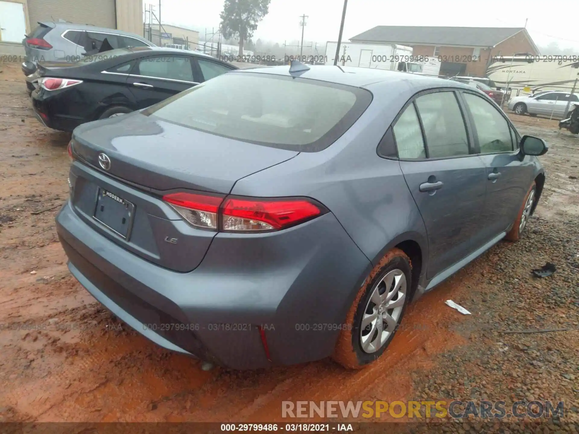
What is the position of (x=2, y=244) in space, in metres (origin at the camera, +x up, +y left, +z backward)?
(-0.23, 2.40, -3.51)

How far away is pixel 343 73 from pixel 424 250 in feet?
4.22

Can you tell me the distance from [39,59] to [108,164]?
30.2 ft

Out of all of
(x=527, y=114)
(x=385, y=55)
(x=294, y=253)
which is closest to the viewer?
(x=294, y=253)

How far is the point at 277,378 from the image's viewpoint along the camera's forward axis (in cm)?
239

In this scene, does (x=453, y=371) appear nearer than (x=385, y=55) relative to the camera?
Yes

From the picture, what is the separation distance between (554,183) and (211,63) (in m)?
6.50

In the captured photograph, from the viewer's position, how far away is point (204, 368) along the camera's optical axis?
7.87 feet

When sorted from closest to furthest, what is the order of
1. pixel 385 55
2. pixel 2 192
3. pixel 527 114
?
pixel 2 192 < pixel 527 114 < pixel 385 55

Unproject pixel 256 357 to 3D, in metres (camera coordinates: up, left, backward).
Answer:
(-0.64, 0.15, -1.90)

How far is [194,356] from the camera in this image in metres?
1.94

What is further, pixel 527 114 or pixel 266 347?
pixel 527 114

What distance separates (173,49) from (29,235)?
4094mm

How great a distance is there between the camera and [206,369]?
2.39 metres

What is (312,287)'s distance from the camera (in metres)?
1.86

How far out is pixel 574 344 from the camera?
292 centimetres

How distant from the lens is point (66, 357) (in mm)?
2389

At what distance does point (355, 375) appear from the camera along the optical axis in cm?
245

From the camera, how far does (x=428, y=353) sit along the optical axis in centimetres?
270

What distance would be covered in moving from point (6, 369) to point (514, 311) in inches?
136

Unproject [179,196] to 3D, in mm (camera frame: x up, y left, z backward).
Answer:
(89, 463, -1768)

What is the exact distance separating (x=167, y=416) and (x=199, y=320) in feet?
2.21

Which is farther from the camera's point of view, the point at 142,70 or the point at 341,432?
the point at 142,70
